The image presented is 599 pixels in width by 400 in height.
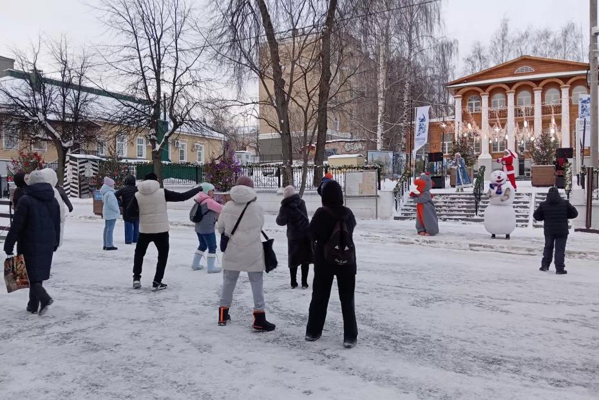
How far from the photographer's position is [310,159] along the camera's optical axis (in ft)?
117

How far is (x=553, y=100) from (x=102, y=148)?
40.4m

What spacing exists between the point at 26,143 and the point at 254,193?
119ft

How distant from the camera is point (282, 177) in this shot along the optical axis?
21391 millimetres

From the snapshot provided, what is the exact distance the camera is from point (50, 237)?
5891 mm

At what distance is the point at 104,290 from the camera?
7.27 meters

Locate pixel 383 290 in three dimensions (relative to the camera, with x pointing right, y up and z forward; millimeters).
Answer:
(1279, -1367, 7363)

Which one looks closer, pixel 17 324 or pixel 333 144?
pixel 17 324

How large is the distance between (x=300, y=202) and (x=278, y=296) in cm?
143

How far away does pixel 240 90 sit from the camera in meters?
19.3

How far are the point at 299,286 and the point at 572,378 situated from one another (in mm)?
4228

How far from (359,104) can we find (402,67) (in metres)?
8.90

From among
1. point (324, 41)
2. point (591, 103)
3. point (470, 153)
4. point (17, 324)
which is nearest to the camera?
point (17, 324)

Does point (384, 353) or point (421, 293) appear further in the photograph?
point (421, 293)

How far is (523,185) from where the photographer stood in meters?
25.3

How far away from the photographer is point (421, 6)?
76.7ft

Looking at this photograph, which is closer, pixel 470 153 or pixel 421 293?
pixel 421 293

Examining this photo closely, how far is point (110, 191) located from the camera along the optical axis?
12062mm

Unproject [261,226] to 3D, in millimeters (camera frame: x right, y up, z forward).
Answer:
(-428, -292, 5410)

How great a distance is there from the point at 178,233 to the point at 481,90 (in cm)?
3875

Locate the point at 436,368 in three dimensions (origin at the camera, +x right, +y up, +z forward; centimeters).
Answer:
(119, -146, 420)

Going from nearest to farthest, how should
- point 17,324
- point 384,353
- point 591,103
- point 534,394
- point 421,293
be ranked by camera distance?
1. point 534,394
2. point 384,353
3. point 17,324
4. point 421,293
5. point 591,103

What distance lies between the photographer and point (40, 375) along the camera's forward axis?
402 cm
